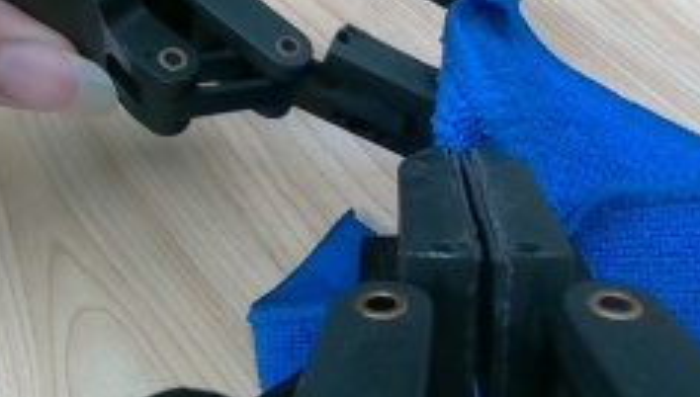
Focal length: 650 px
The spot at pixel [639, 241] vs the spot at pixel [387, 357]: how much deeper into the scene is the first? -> Close to 3.7 cm.
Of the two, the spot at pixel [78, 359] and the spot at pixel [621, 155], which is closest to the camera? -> The spot at pixel [621, 155] is in front.
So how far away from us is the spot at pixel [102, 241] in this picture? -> The spot at pixel [102, 241] sits about 22.4 cm away.
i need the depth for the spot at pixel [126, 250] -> It's roughly 22.0 cm from the lens.
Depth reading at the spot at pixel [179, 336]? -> That's 19.7 cm.
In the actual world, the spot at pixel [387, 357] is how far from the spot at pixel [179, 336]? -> About 14.7 cm, straight-line.
